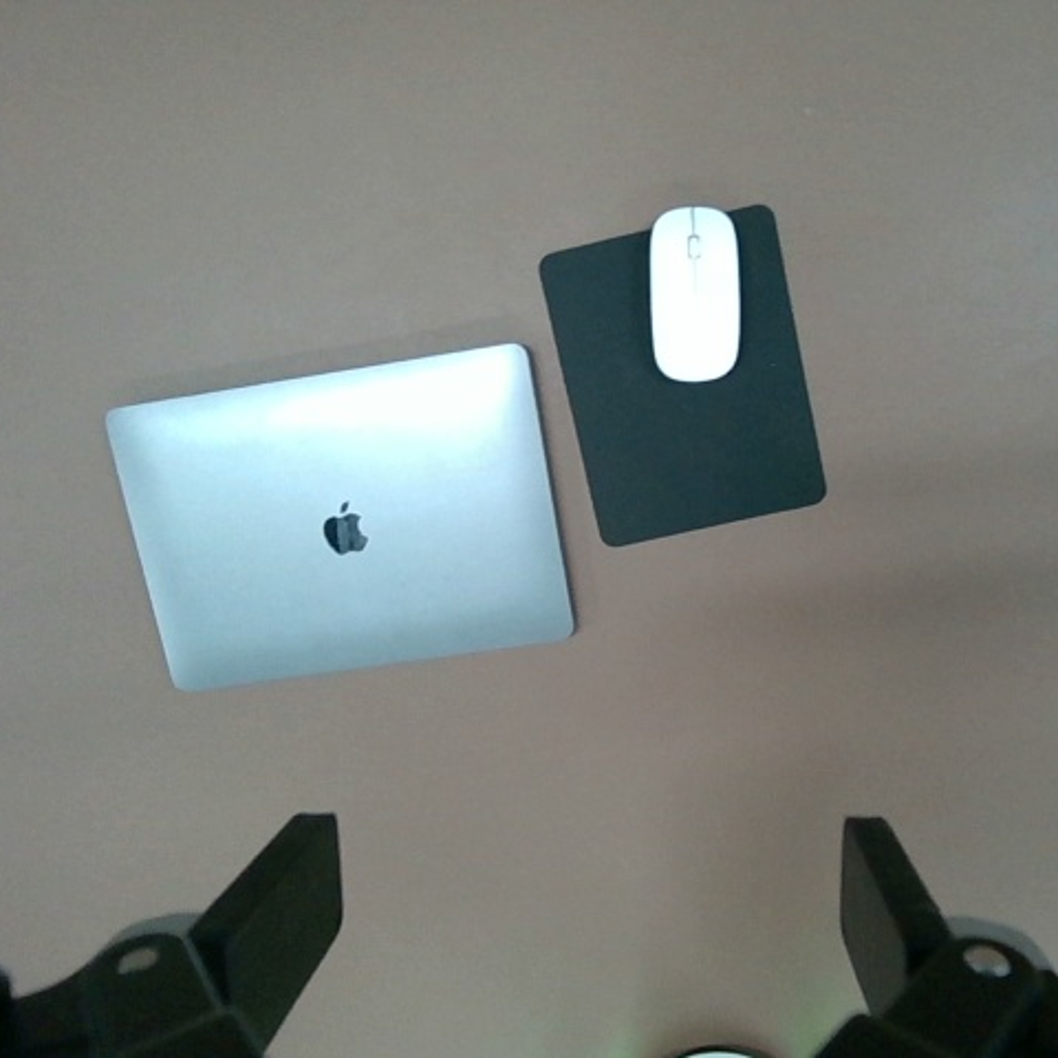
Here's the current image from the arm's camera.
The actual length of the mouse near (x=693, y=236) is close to 11.2 cm.
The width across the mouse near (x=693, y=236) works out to 5.9 cm.
